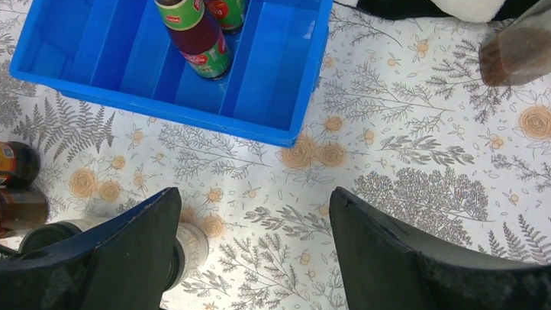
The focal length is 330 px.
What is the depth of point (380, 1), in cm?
40.9
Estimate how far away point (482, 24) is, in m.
0.404
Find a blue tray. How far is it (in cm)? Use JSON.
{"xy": [120, 72], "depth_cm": 44.2}
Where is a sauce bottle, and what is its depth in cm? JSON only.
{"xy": [196, 36], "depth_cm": 32.1}
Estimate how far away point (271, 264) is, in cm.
39.8
